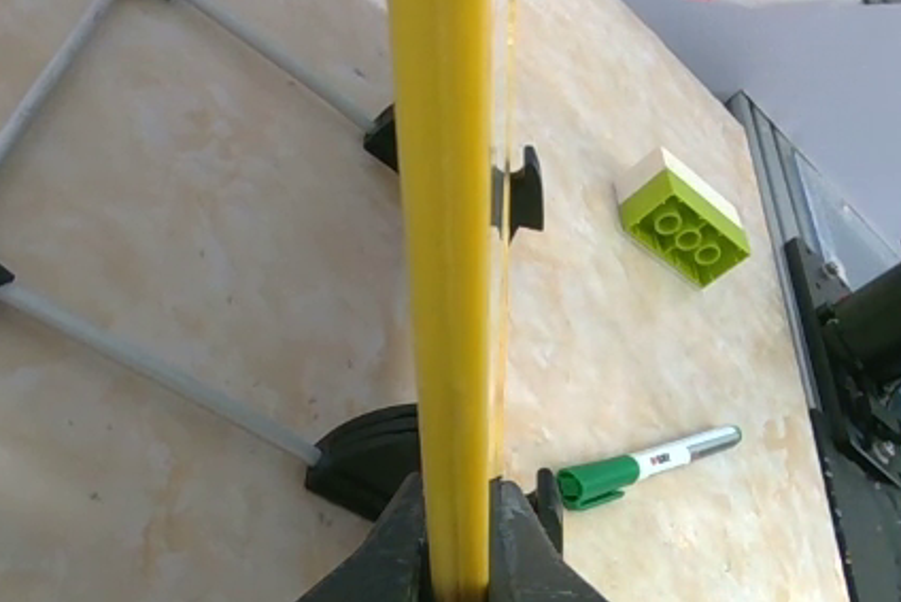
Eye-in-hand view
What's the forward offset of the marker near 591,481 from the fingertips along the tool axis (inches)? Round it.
3
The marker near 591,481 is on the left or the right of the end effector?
right
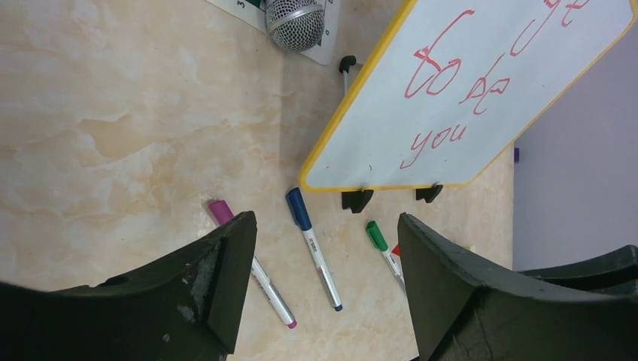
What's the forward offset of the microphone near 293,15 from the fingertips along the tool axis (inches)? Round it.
7
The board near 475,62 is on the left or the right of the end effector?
right
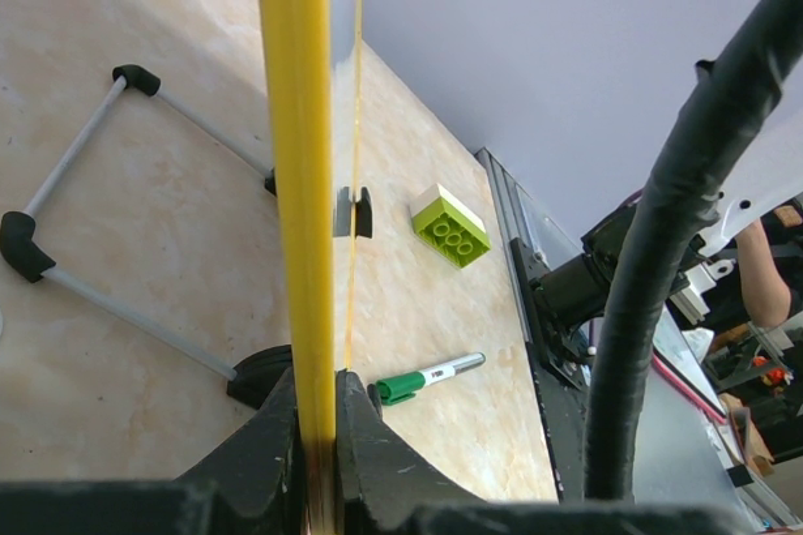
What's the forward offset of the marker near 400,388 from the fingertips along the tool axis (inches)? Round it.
3
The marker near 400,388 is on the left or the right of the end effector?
right
